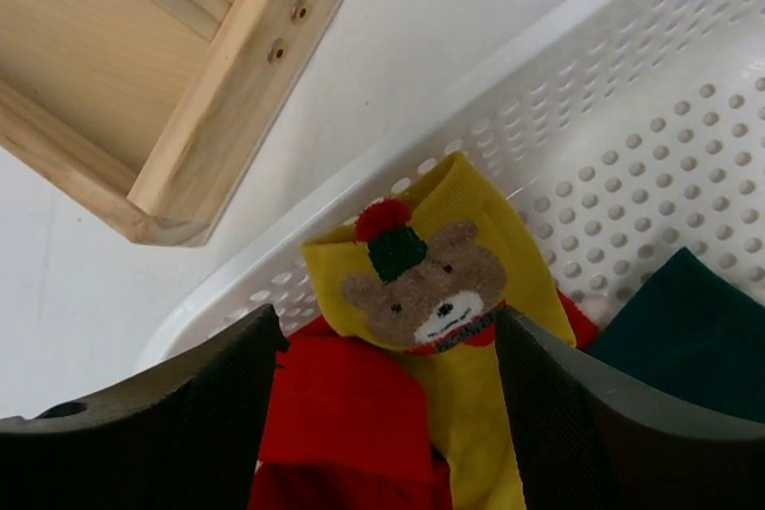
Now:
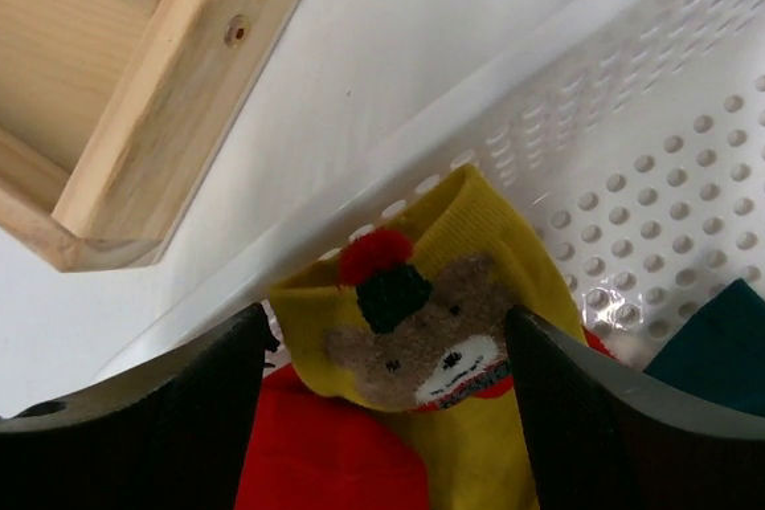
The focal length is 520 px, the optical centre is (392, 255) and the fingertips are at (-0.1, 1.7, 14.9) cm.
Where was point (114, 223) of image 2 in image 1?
[175, 205]
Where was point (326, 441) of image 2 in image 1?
[343, 373]
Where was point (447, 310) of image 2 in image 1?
[440, 267]
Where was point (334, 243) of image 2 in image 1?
[353, 211]
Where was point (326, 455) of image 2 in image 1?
[343, 385]
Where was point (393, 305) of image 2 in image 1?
[396, 258]
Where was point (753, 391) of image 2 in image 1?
[694, 337]
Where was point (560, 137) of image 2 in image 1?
[538, 133]
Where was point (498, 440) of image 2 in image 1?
[486, 385]
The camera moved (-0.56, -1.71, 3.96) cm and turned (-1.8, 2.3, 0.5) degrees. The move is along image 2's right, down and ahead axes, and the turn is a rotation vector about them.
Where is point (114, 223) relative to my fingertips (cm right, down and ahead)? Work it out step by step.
Match in image 1: (175, 205)
Lens distortion: small
With the camera's turn undone = (175, 205) rotated by (1.8, -2.3, -0.5) degrees = (149, 189)
Parallax in x = 149 − 114 = 35 px
Pixels from centre = 149 − 392 = -243 px
Depth = (focal length × move right − pixels from centre × move ahead) ÷ parallax = (520 × (-0.56) − (-243) × 3.96) ÷ 35 = (-291.2 − (-962.28)) ÷ 35 = 671.08 ÷ 35 = 19.2 cm
Right of the camera = (x − centre x) × depth ÷ focal length = (114 − 392) × 19.2 ÷ 520 = -10.3 cm
Down from the camera = (y − centre y) × depth ÷ focal length = (223 − 255) × 19.2 ÷ 520 = -1.2 cm
From the fingertips = (right, down, depth) − fingertips = (-10.3, -1.2, 19.2) − (-0.1, 1.7, 14.9) = (-10.2, -2.9, 4.3) cm
Between the fingers? no
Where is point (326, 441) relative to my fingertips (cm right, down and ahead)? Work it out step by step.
Match in image 1: (343, 373)
Lens distortion: small
With the camera's turn undone = (343, 373) rotated by (1.8, -2.3, -0.5) degrees = (323, 357)
Parallax in y = 357 − 441 = -84 px
Pixels from centre = 357 − 255 = 102 px
Depth = (focal length × move down − pixels from centre × move ahead) ÷ parallax = (520 × (-1.71) − 102 × 3.96) ÷ (-84) = (-889.2 − 403.92) ÷ (-84) = -1293.12 ÷ (-84) = 15.4 cm
Right of the camera = (x − centre x) × depth ÷ focal length = (326 − 392) × 15.4 ÷ 520 = -2.0 cm
Down from the camera = (y − centre y) × depth ÷ focal length = (441 − 255) × 15.4 ÷ 520 = 5.5 cm
From the fingertips = (right, down, depth) − fingertips = (-2.0, 5.5, 15.4) − (-0.1, 1.7, 14.9) = (-1.9, 3.8, 0.5) cm
Between the fingers? no
